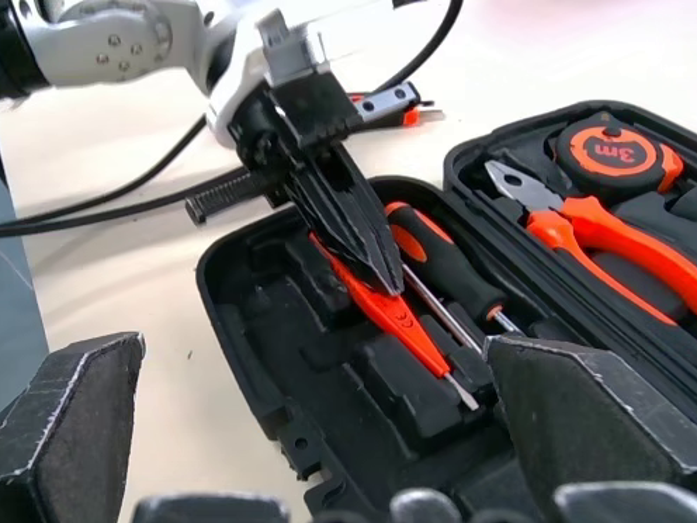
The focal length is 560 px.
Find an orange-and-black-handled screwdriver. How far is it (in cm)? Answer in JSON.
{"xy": [604, 155], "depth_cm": 31.0}
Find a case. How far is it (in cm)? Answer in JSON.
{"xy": [364, 425], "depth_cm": 23.7}
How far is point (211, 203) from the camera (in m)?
0.288
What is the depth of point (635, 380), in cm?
7.1
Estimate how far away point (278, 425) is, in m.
0.222
